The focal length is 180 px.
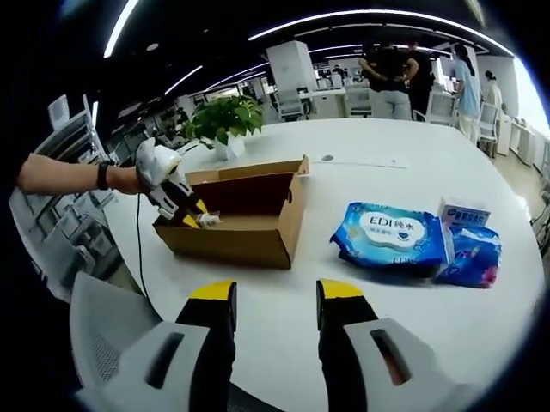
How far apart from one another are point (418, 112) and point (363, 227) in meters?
2.26

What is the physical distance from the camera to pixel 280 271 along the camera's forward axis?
27.4cm

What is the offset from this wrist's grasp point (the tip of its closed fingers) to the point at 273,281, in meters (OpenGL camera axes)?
(-0.014, -0.067, -0.134)

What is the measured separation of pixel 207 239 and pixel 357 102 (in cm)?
314.0

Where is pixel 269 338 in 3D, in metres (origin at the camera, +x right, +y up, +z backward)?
(-0.008, -0.177, -0.188)

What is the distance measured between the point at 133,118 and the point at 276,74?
468.7 cm

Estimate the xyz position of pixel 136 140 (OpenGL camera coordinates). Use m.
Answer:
(-4.437, 1.998, -4.256)

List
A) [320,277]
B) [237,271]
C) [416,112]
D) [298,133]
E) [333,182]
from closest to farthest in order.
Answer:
1. [320,277]
2. [237,271]
3. [333,182]
4. [298,133]
5. [416,112]

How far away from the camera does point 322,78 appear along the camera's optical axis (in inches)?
168.43

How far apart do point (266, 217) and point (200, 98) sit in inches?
250.73

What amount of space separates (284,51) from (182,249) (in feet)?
18.55

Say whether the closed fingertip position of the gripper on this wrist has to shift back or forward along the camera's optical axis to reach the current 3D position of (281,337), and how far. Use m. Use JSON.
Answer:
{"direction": "forward", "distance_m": 0.059}

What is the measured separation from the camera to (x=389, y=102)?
60.39 inches

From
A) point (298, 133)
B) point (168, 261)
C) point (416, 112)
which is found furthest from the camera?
point (416, 112)

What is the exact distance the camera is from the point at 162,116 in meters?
4.63

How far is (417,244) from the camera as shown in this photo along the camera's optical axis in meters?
0.19

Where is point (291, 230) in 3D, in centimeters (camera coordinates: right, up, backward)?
(2.5, -4.3, -28.0)

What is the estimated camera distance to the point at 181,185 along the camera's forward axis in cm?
33.3

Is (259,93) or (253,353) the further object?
(259,93)

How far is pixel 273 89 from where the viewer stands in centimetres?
475.6

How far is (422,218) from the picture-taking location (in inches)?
8.69

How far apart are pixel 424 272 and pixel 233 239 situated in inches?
11.72

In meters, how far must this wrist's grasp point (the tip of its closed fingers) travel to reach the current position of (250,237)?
0.13

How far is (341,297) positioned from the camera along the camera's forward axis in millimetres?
80

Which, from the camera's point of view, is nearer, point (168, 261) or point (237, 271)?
point (237, 271)

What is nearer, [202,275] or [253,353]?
[253,353]

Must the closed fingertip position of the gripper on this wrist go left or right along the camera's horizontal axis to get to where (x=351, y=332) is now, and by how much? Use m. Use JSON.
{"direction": "right", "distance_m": 0.017}
